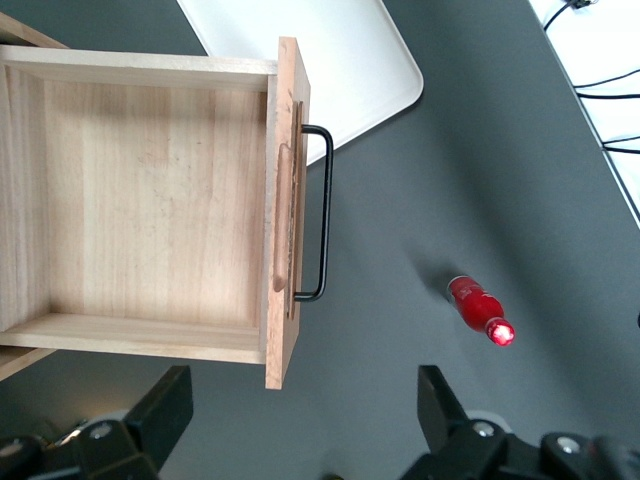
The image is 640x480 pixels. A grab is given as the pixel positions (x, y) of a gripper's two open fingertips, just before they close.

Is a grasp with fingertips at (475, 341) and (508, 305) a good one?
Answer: Yes

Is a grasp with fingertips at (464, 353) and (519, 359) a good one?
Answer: No

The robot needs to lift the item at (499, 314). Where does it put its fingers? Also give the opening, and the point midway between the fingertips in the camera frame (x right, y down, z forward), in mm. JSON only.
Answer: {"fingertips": [[475, 336], [506, 308]], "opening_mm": 50, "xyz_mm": [202, 100, 467]}

